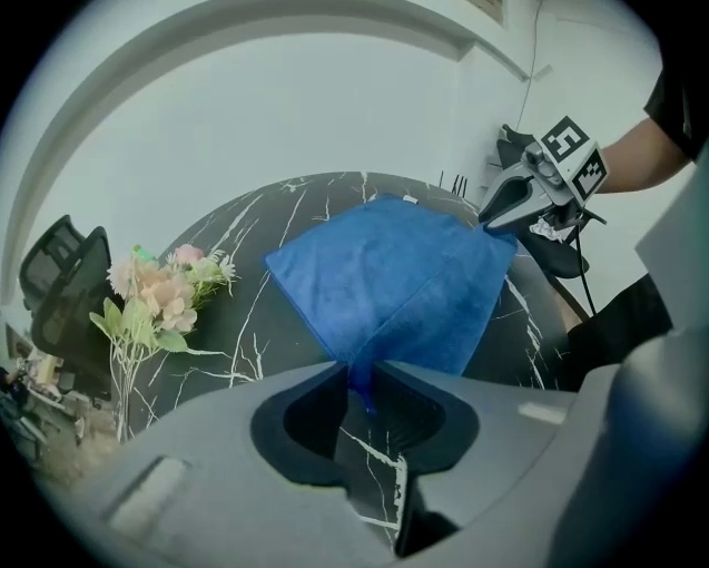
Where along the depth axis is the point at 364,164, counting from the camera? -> The depth of the point at 364,164 is 77.0cm.
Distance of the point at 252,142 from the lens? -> The point at 252,142 has a depth from the camera of 51.2cm.
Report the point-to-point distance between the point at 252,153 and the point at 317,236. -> The point at 252,153 and the point at 317,236 are 69.1cm apart.
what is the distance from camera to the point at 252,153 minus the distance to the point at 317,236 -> The camera's distance to the point at 252,153 is greater than its distance to the point at 317,236 by 29.6cm.
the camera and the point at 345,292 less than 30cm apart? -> Yes.
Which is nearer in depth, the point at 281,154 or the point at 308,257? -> For the point at 281,154 versus the point at 308,257, closer to the camera is the point at 308,257.
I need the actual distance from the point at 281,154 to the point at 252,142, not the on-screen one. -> From the point at 281,154 to the point at 252,142 it is 13.9cm.
